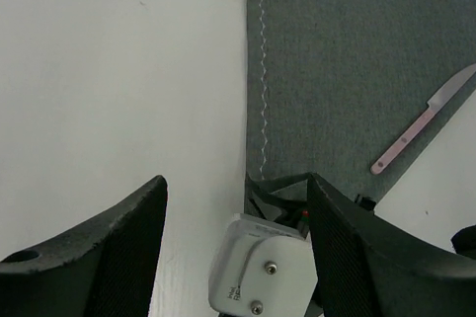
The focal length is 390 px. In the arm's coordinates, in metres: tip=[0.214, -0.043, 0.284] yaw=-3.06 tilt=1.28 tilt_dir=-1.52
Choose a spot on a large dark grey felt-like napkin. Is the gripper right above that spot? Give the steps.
Large dark grey felt-like napkin: at (352, 48)
Spot straight below the gripper: (206, 232)
Gap right in the image ≈ 0.175 m
Gap up in the image ≈ 0.218 m
Image right, in the arm's axes = (cos(yaw), sin(yaw)) = (cos(-3.06), sin(-3.06)) = (-0.997, -0.082)
Image up, in the arm's axes = (-sin(yaw), cos(yaw)) = (0.082, -0.997)
Move = gap right × image right + gap up × image up = 0.175 × (-0.997, -0.082) + 0.218 × (0.082, -0.997) = (-0.157, -0.232) m
Target = tip + move = (0.214, -0.043) + (-0.157, -0.232) = (0.057, -0.275) m
Length of the move = √((-0.157)² + (-0.232)²) = 0.280 m
Lined up (within 0.02 m)? 0.280 ≥ 0.02, so no
